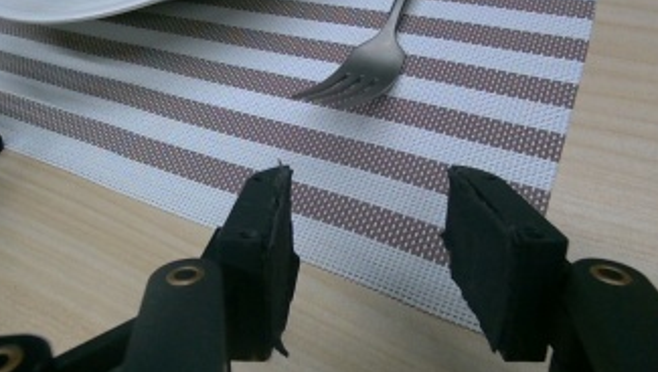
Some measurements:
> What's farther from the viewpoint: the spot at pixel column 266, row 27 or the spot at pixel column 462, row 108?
The spot at pixel column 266, row 27
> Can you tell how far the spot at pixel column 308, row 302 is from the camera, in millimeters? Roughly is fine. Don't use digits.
One hundred thirty-five millimetres
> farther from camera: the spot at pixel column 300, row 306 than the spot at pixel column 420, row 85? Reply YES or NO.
NO
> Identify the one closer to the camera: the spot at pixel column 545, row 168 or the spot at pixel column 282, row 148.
The spot at pixel column 545, row 168
